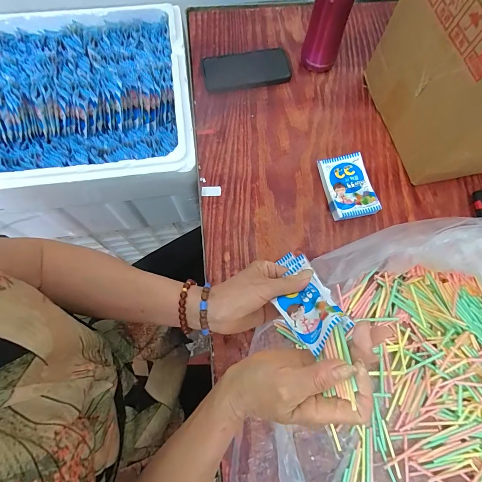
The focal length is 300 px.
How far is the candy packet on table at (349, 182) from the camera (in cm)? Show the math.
Opposite edges: (340, 156), (358, 217)
Physical size parallel to the image plane: about 10.5 cm
Apparent size = sqrt((358 - 340)^2 + (217 - 156)^2) = 64 px
Depth = focal length * physical size / apparent size = 300 * 10.5 / 64 = 49.2 cm
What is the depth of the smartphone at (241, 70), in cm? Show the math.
Opposite edges: (203, 77), (290, 64)
Physical size parallel to the image plane: about 17.3 cm
Apparent size = sqrt((290 - 203)^2 + (77 - 64)^2) = 88 px
Depth = focal length * physical size / apparent size = 300 * 17.3 / 88 = 59.0 cm
